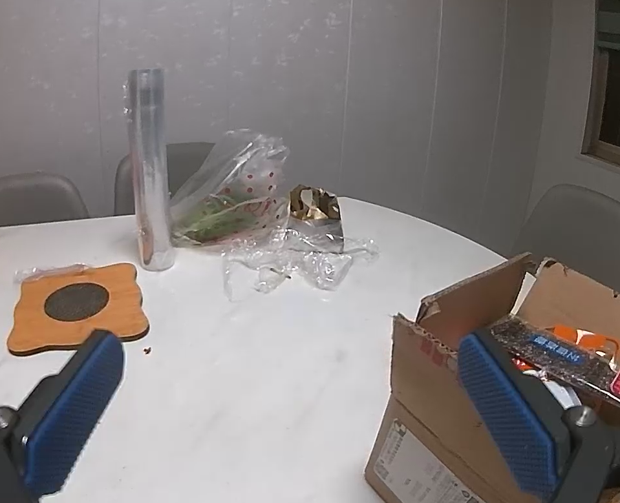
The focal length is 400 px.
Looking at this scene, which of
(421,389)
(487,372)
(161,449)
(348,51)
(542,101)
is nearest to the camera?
(487,372)

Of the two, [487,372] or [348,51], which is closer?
[487,372]

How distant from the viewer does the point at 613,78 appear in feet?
4.538

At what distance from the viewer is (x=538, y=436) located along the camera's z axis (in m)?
0.068

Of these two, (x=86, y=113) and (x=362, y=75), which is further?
(x=362, y=75)

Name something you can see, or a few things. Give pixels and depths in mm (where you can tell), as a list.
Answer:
- clear tall tube [149,174]
- wooden coaster [75,307]: 454 mm
- box [428,426]: 209 mm
- gold wrapper [315,203]: 681 mm

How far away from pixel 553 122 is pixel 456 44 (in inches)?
31.00

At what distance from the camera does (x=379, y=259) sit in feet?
2.186

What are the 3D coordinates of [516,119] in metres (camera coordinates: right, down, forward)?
(1.021, -0.622, 1.665)

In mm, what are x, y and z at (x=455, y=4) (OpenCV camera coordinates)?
(597, -967, 1273)

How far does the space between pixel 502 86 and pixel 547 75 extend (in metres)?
0.407

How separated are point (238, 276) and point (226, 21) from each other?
85.4 centimetres

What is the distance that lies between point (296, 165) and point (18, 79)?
955 millimetres

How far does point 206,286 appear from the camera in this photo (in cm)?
55.2

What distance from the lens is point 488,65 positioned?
1464 mm

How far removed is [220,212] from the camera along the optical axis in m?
0.596

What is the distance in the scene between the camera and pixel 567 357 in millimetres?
227

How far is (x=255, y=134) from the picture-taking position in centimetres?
65.7
